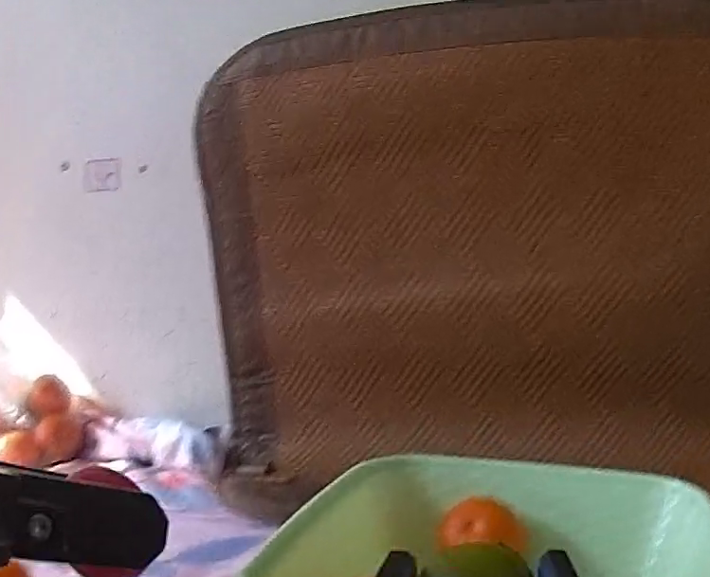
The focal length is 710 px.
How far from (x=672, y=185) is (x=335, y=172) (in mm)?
216

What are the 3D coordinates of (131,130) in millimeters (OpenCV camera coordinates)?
(-173, -124, 519)

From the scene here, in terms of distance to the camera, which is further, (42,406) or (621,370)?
(42,406)

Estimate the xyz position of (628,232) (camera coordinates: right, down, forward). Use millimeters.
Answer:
(167, -38, 415)

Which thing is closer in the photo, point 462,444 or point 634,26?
point 634,26

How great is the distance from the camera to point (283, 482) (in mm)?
441

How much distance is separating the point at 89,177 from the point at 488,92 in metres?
0.31

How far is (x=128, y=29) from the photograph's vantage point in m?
0.51

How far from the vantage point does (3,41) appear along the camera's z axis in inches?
21.36

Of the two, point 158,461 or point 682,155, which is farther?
point 158,461

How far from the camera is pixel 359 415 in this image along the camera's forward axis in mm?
475

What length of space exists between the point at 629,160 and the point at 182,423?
0.38 m

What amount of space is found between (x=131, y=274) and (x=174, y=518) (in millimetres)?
207

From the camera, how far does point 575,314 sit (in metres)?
0.43

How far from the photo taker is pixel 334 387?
481mm

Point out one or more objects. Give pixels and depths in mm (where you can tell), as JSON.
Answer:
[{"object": "orange", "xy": [479, 526]}, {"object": "green bowl", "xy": [640, 541], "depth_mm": 299}]

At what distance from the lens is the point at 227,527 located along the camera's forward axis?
394 millimetres

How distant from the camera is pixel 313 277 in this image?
480 millimetres
